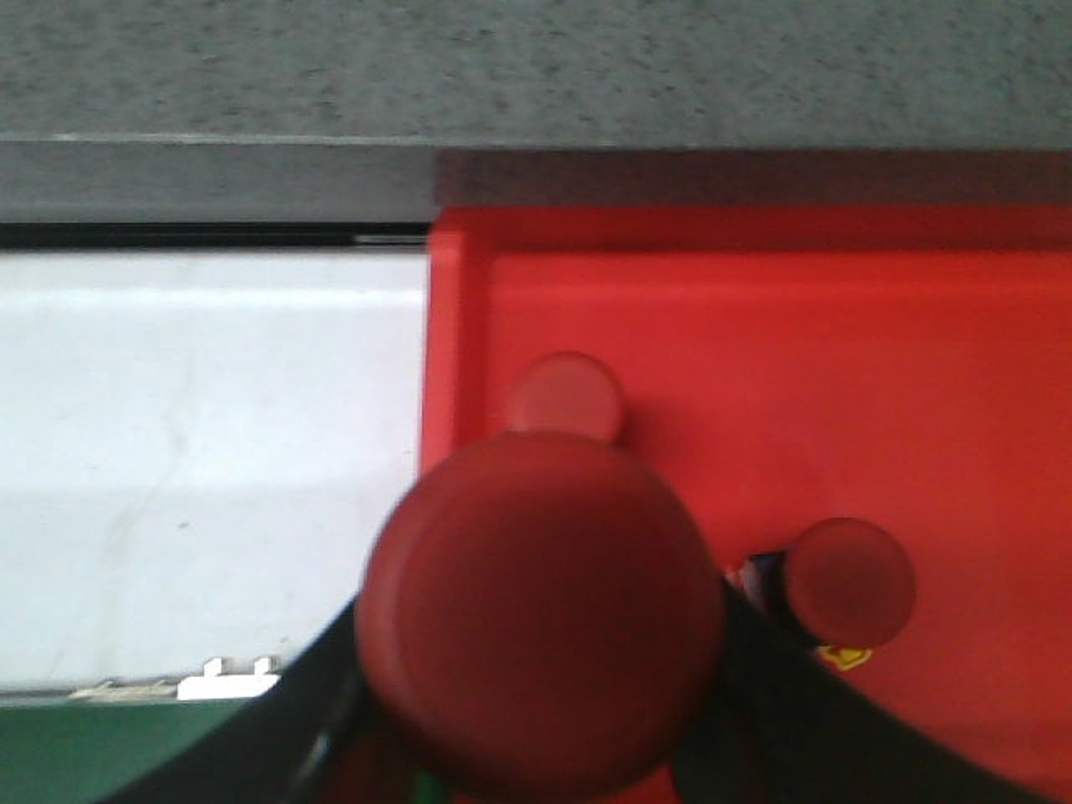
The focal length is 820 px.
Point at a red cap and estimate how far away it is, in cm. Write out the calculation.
Location: (541, 602)
Edges: (442, 463), (642, 775)
Size in pixels = sqrt((642 - 442)**2 + (775 - 463)**2) = 371 px
True size ~ 3.5 cm
Depth = focal length * true size / size in pixels = 820 * 3.5 / 371 = 7.7 cm
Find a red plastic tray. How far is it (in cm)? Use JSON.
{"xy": [821, 364], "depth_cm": 34.6}
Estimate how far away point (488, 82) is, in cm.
28.1
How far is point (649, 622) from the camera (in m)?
0.08
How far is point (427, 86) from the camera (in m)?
0.28
